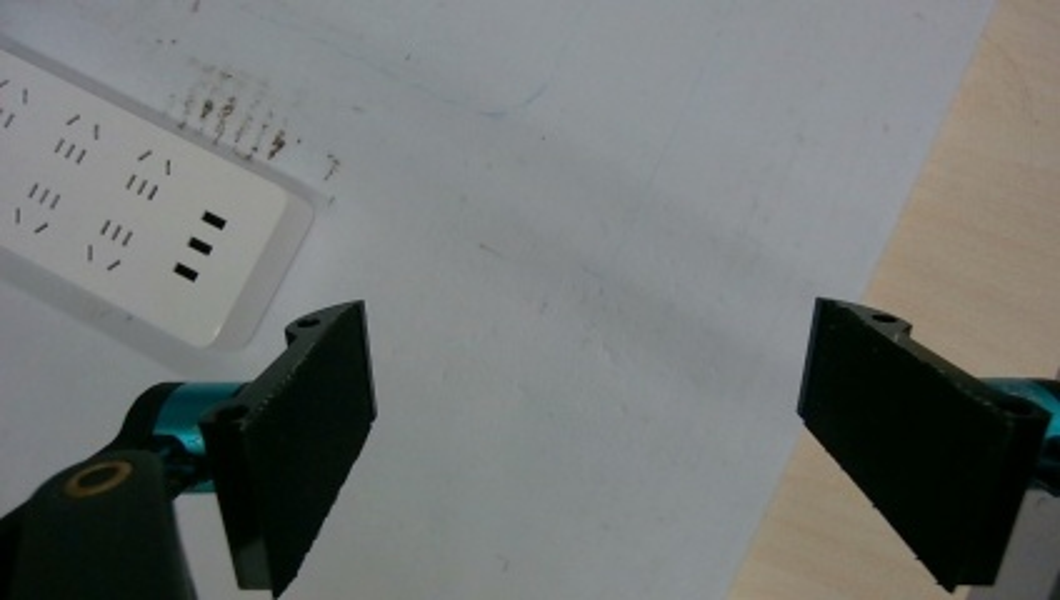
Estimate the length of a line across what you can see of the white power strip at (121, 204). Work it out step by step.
Physical size: about 8.6 cm
Edge pixels: (80, 287), (160, 128)
Apparent size = sqrt((160 - 80)^2 + (287 - 128)^2) = 178 px
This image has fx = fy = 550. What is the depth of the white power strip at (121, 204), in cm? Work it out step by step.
Distance = focal length * physical size / apparent size = 550 * 8.6 / 178 = 26.6 cm
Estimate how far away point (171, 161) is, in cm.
26.3
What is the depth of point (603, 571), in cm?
26.5
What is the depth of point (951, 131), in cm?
28.6
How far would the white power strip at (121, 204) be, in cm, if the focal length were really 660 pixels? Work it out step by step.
Distance = focal length * physical size / apparent size = 660 * 8.6 / 178 = 31.9 cm
